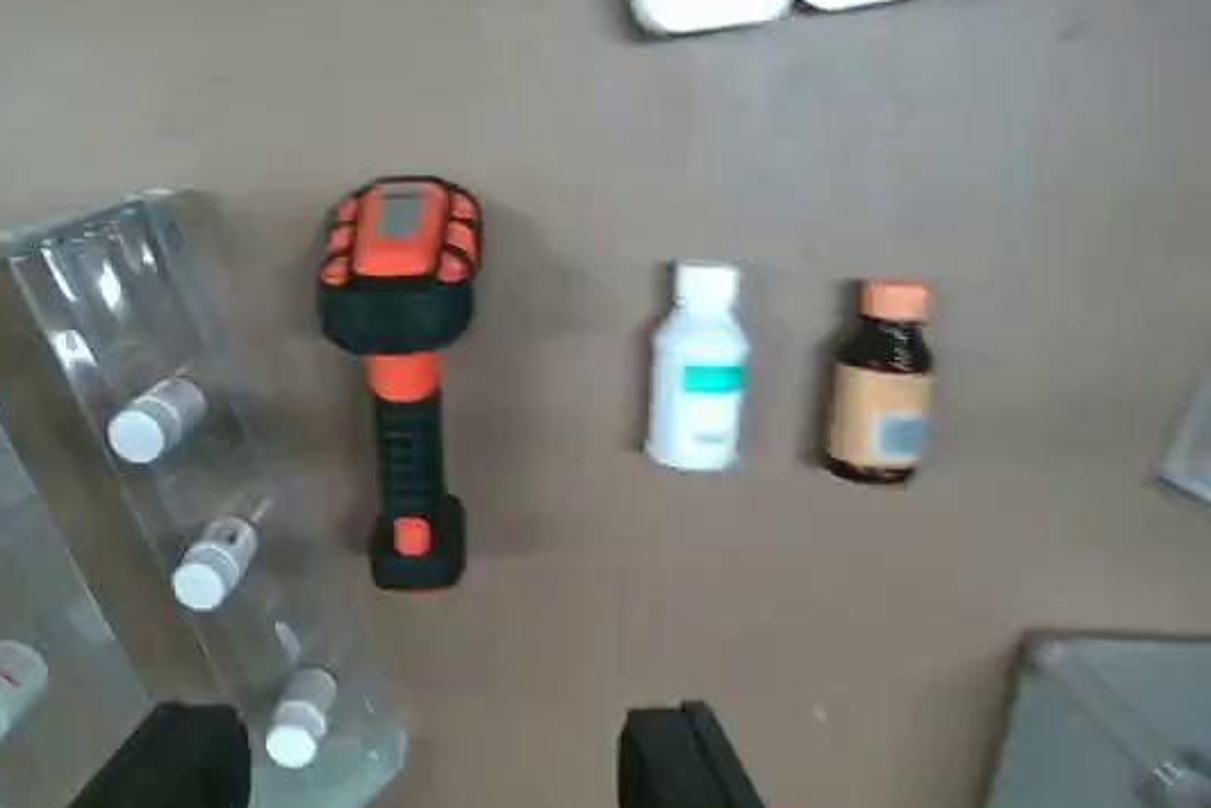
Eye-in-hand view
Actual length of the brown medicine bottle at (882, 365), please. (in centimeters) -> 10.1
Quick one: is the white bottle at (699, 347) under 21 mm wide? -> no
